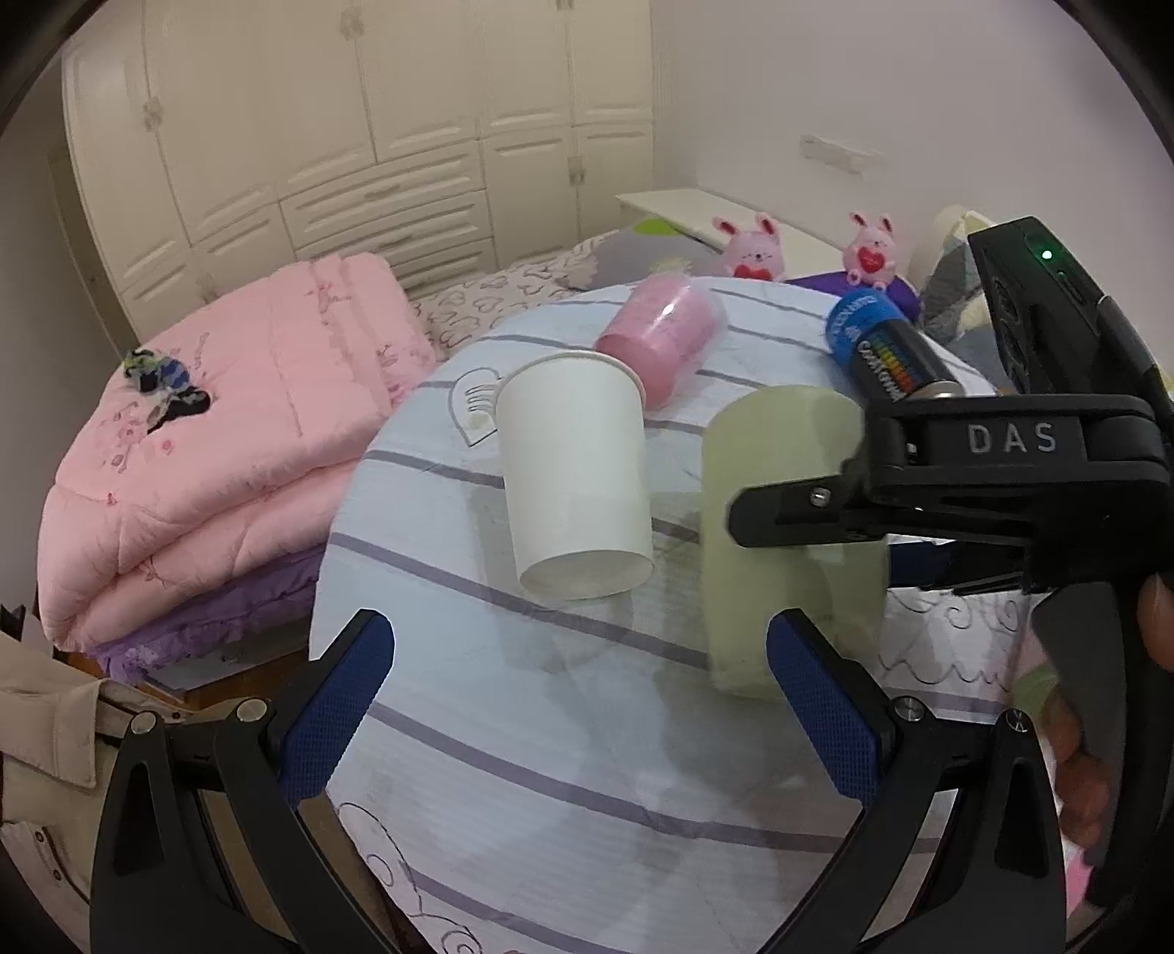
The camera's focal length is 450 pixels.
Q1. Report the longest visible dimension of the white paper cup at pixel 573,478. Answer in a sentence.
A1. A ruler laid along the white paper cup at pixel 573,478 would read about 0.104 meters.

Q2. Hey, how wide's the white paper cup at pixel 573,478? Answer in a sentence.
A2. The real width of the white paper cup at pixel 573,478 is roughly 0.056 meters.

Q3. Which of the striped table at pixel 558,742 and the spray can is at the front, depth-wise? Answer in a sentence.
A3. Looking at the striped table and the spray can, what sits nearer the lens is the striped table.

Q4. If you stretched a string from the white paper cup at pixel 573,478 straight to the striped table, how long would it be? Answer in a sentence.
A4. A string stretched from the white paper cup at pixel 573,478 to the striped table would measure 0.100 meters.

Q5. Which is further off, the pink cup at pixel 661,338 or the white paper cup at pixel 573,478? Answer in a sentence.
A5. Of the pink cup at pixel 661,338 and the white paper cup at pixel 573,478, the more remote from the camera is the pink cup.

